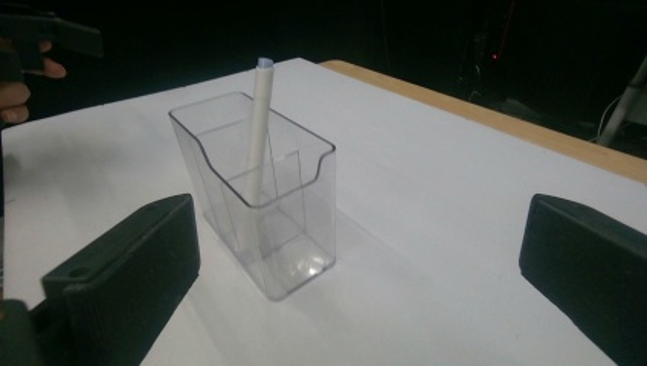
| the pen at (260, 128) to the box at (255, 191) straight line | 4.8 cm |
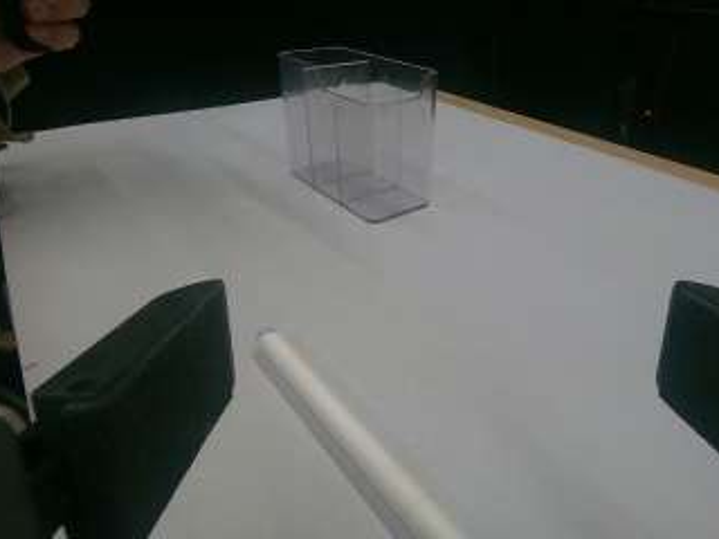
| the stick at (349, 439) to pixel (95, 241) straight line | 25.0 cm |
